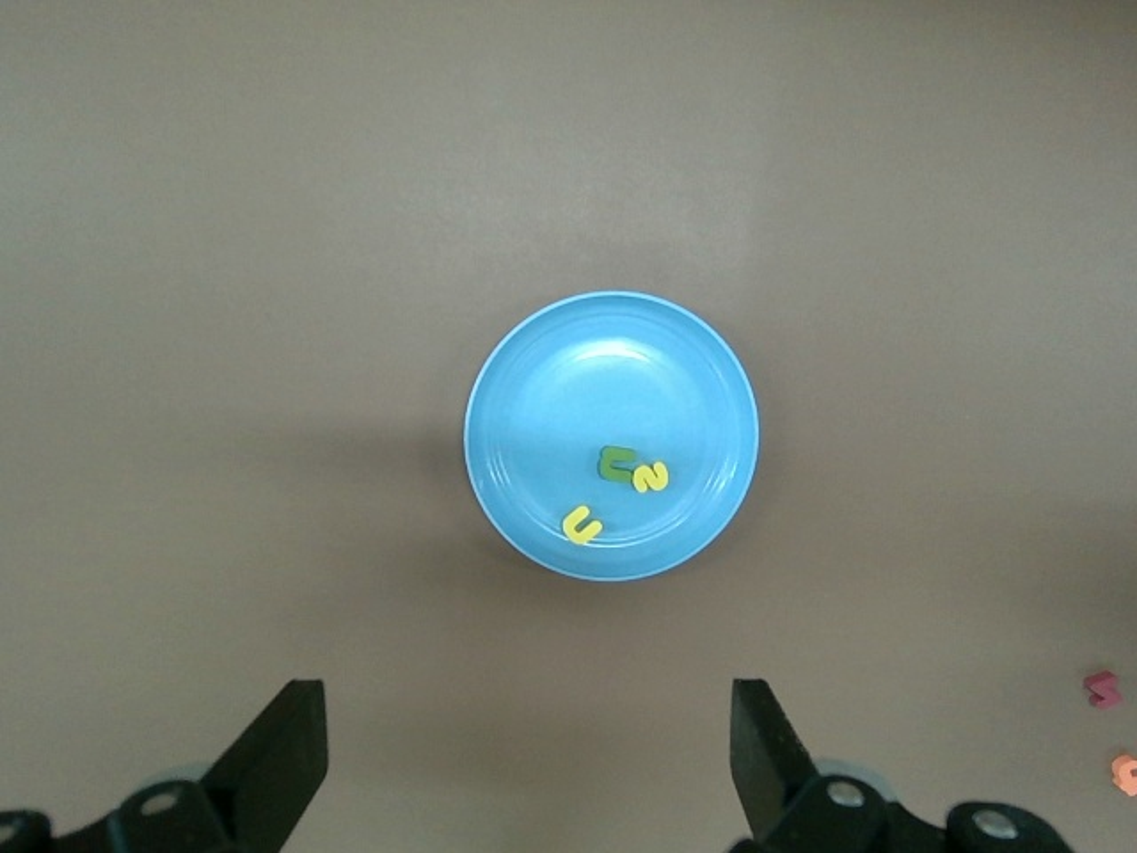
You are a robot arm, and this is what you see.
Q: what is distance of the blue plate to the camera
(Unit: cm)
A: 47.4
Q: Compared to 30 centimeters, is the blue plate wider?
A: Nope.
